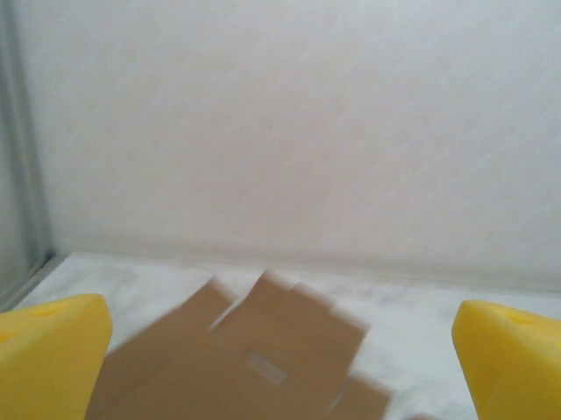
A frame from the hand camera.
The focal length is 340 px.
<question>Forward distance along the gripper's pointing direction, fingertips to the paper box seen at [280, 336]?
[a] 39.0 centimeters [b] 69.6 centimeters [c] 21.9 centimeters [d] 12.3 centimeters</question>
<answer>[c]</answer>
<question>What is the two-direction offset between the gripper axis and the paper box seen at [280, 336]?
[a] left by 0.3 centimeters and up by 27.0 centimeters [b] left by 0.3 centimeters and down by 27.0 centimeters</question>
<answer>[b]</answer>
